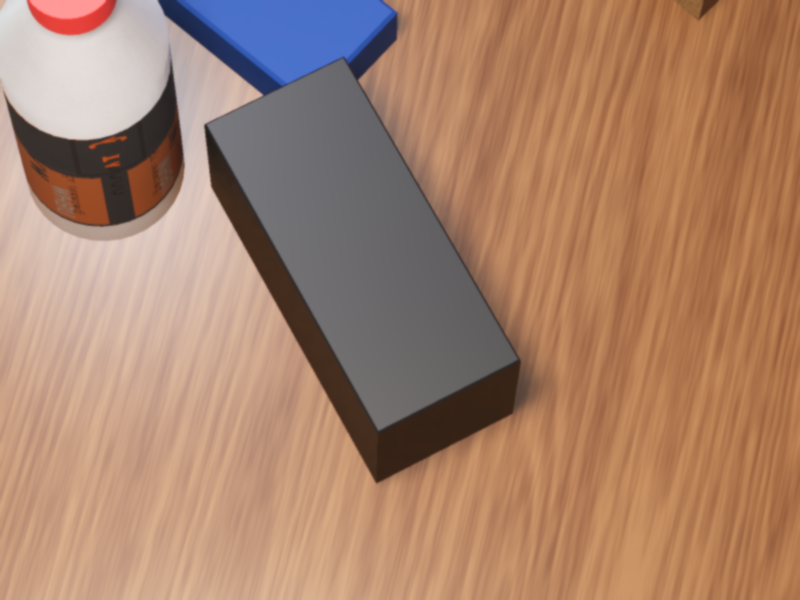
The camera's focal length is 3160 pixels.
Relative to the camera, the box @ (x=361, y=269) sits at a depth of 109.9 centimeters.
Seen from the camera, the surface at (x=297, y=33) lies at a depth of 116.7 centimeters.
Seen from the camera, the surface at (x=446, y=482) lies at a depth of 113.7 centimeters.
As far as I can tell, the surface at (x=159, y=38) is 106.5 centimeters from the camera.
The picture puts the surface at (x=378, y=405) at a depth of 108.2 centimeters.
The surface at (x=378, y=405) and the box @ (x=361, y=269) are 5.0 centimeters apart.
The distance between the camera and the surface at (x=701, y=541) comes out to 113.1 centimeters.
